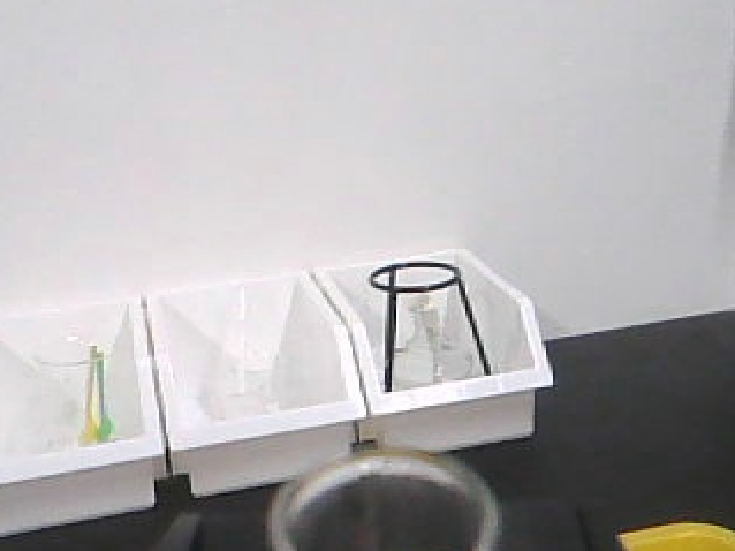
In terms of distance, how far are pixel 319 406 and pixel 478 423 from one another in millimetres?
139

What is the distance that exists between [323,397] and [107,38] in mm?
361

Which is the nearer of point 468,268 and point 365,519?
point 365,519

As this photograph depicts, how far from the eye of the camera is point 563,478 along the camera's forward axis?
87.4 cm

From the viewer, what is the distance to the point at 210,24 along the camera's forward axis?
1.007 meters

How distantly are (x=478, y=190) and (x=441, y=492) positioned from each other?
1.015m

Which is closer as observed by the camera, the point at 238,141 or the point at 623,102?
the point at 238,141

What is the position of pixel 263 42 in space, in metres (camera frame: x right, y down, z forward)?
(-0.092, -0.207, 1.022)

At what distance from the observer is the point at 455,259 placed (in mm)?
1098

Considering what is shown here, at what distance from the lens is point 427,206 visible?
109.9cm

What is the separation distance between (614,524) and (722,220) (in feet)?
1.598

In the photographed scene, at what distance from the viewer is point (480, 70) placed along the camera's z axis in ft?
3.534

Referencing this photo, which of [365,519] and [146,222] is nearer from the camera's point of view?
[365,519]

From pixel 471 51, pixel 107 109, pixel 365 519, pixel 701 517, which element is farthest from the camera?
pixel 471 51

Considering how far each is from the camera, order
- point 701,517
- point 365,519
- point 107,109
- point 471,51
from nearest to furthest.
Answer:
point 365,519 < point 701,517 < point 107,109 < point 471,51

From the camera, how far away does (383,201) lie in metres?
1.087

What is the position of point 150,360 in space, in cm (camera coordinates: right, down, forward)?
(-16.8, 6.6, 88.3)

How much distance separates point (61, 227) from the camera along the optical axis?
3.345 ft

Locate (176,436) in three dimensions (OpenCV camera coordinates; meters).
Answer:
(-0.144, 0.122, 0.855)

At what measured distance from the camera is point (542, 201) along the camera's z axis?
1.128 metres

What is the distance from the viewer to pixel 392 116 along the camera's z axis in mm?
1067

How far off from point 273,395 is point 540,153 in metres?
0.351

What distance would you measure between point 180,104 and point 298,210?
5.70 inches
